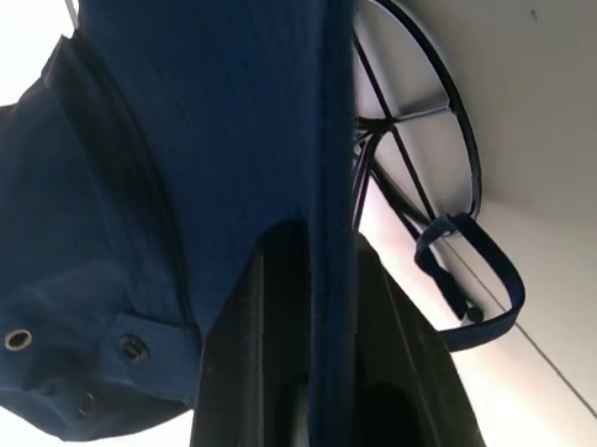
### which of the point at (563, 402) and the point at (52, 191) does the camera see from farther away
point at (563, 402)

### which of the point at (117, 370) and the point at (40, 102) does the camera see from farther away
point at (117, 370)

### Distance of the point at (563, 402) relative to the point at (40, 102), in meters?
0.255

### What's the camera's distance to the point at (188, 344), in meters?
0.155

### Q: distance between the point at (188, 344) and the point at (117, 370), in meters?
0.040

### the depth at the point at (142, 357), in meters?
0.166

